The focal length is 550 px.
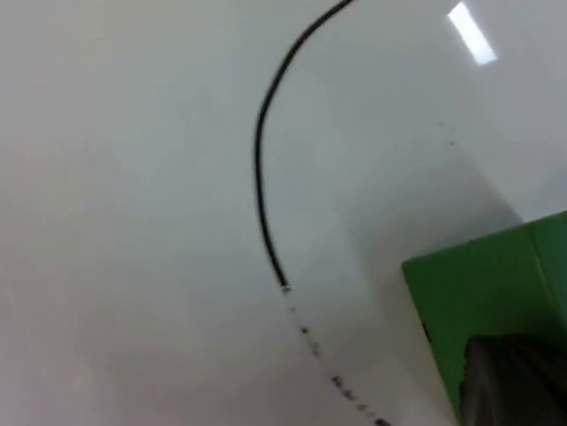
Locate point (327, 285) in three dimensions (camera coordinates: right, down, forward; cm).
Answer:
(1.3, 2.1, 15.6)

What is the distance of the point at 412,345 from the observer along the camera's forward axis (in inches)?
6.24

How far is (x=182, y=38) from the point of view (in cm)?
16.3

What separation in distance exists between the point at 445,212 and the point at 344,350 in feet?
0.182

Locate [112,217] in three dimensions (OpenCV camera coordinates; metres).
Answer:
(-0.045, 0.001, 0.144)

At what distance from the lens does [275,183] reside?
0.523 feet

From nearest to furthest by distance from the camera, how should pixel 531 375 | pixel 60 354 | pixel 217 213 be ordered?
pixel 531 375
pixel 60 354
pixel 217 213

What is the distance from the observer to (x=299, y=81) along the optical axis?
0.171 m

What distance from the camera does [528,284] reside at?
0.116 meters

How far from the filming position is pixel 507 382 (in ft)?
0.310

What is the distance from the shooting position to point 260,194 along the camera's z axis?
157 mm

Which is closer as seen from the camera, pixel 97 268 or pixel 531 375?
pixel 531 375

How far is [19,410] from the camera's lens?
0.127 meters

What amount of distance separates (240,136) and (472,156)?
7.8cm

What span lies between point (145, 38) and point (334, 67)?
0.058 meters

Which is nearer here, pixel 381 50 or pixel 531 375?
pixel 531 375

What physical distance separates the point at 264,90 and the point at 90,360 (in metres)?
0.089

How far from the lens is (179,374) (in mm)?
139

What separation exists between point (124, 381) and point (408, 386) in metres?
0.077

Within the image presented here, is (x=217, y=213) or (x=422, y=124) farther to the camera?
(x=422, y=124)

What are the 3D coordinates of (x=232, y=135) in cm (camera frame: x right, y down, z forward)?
(-1.5, -2.2, 16.0)

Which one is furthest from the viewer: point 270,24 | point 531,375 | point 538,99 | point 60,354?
point 538,99

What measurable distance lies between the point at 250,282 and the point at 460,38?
4.54 inches
